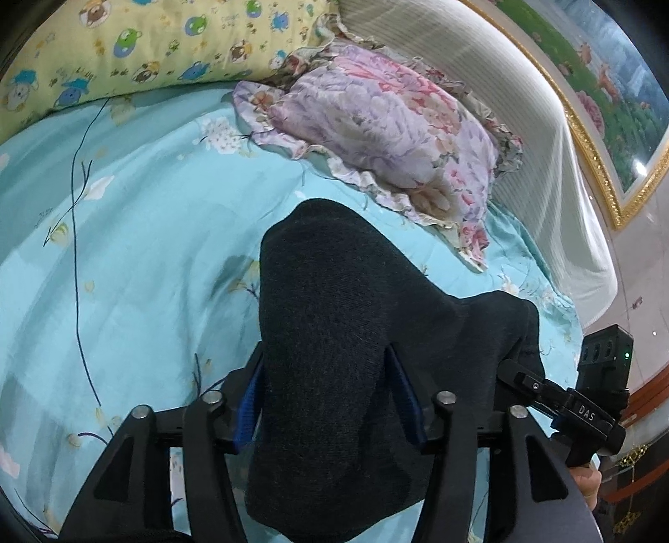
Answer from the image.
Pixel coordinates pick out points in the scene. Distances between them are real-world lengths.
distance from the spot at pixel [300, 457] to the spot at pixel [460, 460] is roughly 0.054m
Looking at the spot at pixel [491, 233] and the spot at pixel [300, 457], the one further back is the spot at pixel [491, 233].
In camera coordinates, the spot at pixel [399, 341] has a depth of 0.126m.
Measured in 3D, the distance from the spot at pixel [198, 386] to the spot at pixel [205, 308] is 0.047m.
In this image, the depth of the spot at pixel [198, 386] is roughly 0.115m.
